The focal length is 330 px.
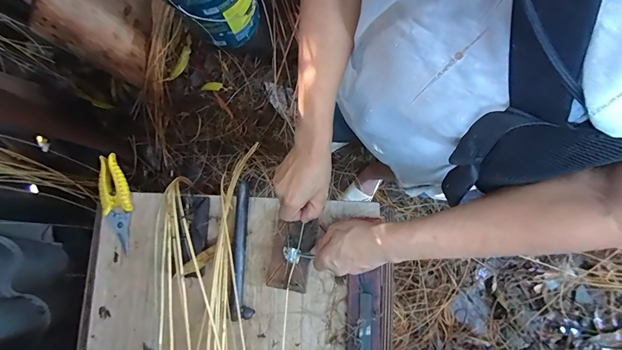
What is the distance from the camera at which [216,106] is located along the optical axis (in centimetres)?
136.6

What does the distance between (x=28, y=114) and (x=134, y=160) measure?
0.354 metres

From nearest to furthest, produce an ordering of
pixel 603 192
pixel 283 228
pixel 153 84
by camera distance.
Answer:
pixel 603 192, pixel 283 228, pixel 153 84

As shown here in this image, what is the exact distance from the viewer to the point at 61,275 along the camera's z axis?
1.181 meters

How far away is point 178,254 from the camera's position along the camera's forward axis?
48.9 centimetres

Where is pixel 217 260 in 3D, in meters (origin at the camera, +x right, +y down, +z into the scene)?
(-0.143, 0.131, 0.504)

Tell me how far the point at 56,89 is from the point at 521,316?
6.250 feet

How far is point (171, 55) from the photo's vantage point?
1.381 meters

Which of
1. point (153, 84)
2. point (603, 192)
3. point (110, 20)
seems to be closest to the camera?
point (603, 192)

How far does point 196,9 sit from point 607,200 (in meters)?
1.072

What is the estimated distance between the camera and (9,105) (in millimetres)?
1052

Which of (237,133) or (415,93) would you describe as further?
(237,133)

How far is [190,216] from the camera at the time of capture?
1.692ft

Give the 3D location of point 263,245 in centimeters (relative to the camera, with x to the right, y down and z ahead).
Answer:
(-7.8, 11.5, 54.0)

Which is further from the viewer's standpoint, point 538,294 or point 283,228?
point 538,294

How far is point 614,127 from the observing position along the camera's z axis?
196 mm

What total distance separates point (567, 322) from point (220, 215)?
1.345m

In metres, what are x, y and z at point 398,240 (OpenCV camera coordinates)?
(0.104, 0.077, 0.389)

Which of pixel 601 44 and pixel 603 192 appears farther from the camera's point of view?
pixel 603 192

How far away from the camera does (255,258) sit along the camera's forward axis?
1.759ft

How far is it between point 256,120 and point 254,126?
0.088 ft

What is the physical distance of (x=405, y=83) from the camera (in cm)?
31.4

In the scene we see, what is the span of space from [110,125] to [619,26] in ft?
5.105
